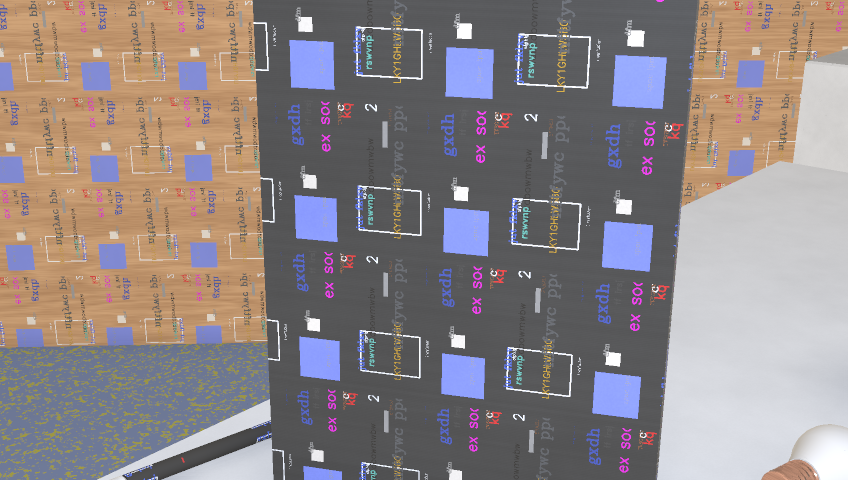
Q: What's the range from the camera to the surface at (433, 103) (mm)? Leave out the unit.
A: 376
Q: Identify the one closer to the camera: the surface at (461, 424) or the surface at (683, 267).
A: surface at (461, 424)
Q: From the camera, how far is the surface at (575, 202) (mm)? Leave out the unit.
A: 374
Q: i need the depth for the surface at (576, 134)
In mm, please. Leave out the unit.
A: 366
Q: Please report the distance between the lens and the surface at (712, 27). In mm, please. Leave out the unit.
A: 2637
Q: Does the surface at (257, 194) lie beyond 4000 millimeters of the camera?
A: no
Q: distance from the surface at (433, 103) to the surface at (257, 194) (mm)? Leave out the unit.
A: 2363
